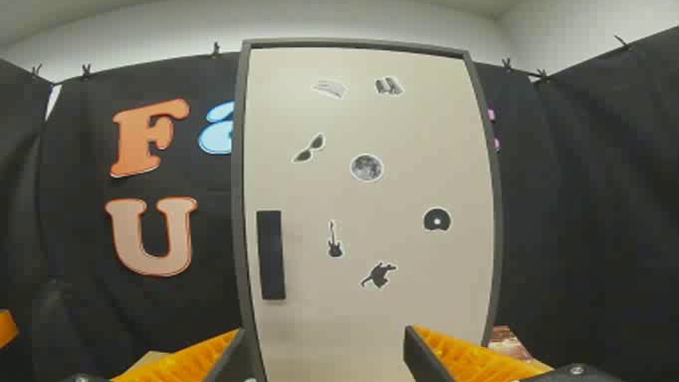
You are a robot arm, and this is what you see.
Operator: depth from camera for point x=543, y=226
A: 1100 millimeters
B: 696 millimeters
Robot: A
Operator: What's nearer the camera in this picture, point x=106, y=160 or point x=175, y=378?
A: point x=106, y=160
B: point x=175, y=378
Robot: B
Operator: How far off is point x=306, y=360 from whoever took this picture?
A: 139 millimeters
B: 79 millimeters
C: 245 millimeters
D: 429 millimeters
Robot: D
Operator: At what distance from the camera does point x=81, y=52 appear?
A: 1931 millimeters
B: 1344 millimeters
Robot: B
